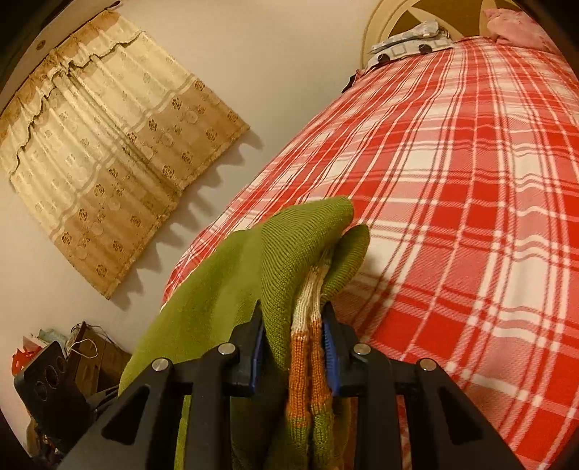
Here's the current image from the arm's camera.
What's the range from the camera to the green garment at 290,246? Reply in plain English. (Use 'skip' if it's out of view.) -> The depth of the green garment at 290,246 is 11.1 centimeters.
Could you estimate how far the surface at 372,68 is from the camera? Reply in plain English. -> In this image, the depth of the surface at 372,68 is roughly 90.2 centimeters.
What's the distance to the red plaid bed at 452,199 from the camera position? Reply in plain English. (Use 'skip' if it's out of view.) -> The red plaid bed at 452,199 sits 18.2 centimeters from the camera.
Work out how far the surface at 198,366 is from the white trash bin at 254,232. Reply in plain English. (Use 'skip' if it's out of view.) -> skip
